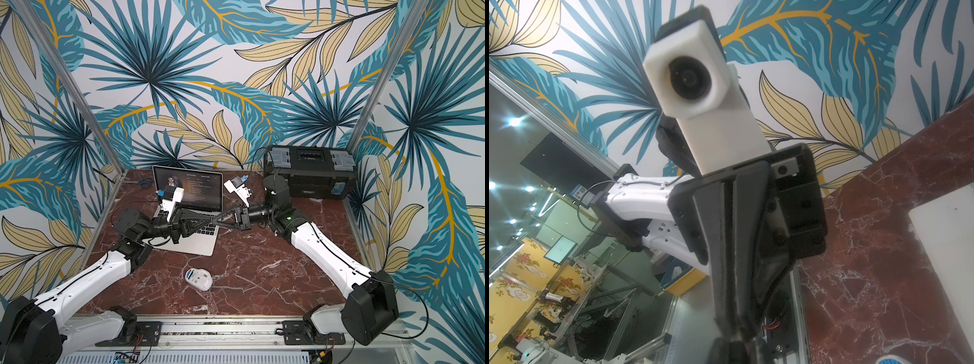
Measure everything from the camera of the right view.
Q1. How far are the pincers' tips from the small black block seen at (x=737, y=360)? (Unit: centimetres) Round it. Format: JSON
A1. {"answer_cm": 1}

